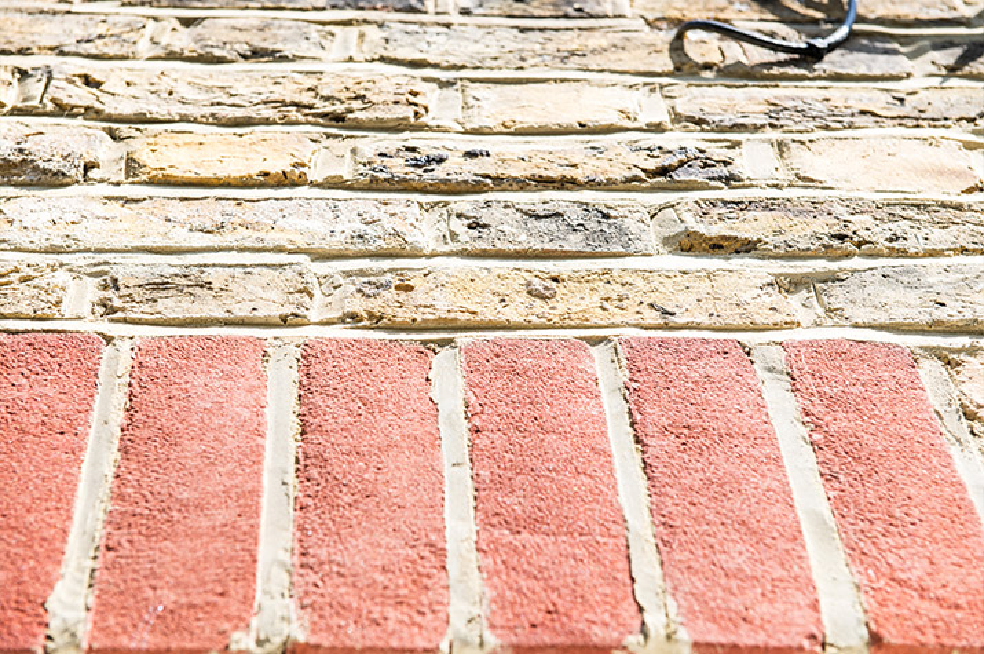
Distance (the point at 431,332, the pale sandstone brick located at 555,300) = 5.9 cm
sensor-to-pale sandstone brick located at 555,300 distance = 67.1 cm
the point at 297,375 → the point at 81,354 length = 9.4 cm
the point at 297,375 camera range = 63.6 cm
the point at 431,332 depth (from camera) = 65.7 cm
